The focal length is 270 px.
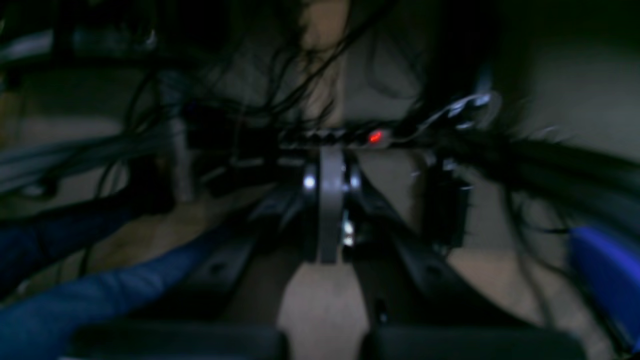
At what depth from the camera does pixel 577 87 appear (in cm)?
70.9

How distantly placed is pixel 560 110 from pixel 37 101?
1.699 meters

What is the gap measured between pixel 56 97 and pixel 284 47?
85.6 cm

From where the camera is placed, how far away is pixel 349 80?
30.99 inches

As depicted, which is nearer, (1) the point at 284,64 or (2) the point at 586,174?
(2) the point at 586,174

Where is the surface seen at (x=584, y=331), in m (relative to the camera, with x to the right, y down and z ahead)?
(0.902, 0.518, 0.927)

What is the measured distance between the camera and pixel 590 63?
2.268 feet

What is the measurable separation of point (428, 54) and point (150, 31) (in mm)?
654

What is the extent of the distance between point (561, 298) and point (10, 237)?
60.38 inches

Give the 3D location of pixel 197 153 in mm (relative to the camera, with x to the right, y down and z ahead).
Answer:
(-418, -96, 886)

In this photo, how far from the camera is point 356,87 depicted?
2.592 feet

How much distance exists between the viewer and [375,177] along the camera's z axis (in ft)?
2.936

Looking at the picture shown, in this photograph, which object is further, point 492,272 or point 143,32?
point 492,272

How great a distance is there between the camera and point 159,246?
3.454 feet

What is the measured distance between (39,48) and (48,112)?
1.884 ft

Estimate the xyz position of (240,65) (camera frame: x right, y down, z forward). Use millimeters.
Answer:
(-257, -355, 821)

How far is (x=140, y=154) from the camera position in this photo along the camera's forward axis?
0.679 metres

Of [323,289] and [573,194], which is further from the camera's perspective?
[323,289]

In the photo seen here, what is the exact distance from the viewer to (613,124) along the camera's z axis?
28.28 inches

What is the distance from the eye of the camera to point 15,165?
17.19 inches

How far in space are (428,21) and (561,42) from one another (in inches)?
13.45

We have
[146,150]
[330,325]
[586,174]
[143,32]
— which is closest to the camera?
[586,174]

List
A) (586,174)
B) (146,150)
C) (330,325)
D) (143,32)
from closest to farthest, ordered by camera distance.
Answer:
(586,174)
(143,32)
(146,150)
(330,325)
